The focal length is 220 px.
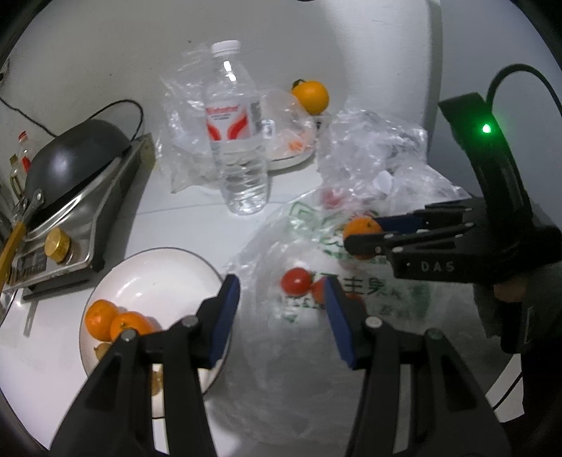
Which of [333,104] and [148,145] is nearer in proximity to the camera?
[148,145]

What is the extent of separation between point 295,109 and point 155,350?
0.380 metres

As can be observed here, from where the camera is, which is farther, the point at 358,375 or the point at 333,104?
the point at 333,104

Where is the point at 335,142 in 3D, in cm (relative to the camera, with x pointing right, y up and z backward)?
(7.0, 10.5, -24.6)

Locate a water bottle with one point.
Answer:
(237, 130)

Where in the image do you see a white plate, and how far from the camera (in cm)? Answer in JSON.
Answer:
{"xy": [154, 278], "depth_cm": 20.8}

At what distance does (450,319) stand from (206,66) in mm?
520

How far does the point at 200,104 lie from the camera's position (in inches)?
9.19

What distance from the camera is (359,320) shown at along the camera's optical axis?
8.1cm

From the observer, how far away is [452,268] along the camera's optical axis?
0.281 ft

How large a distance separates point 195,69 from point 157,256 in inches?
12.79

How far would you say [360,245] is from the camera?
16.8cm

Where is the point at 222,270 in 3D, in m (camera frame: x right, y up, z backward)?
(-0.063, -0.048, -0.229)

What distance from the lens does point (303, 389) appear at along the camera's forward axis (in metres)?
0.133

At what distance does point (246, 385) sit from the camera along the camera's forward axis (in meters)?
0.137

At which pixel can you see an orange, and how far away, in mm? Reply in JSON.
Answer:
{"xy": [311, 97], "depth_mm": 434}

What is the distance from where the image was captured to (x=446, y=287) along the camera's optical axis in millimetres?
184

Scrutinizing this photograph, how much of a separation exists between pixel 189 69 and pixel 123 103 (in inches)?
10.83

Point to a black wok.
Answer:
(74, 154)

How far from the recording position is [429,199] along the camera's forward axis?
0.235 meters

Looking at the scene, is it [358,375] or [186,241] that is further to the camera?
[186,241]
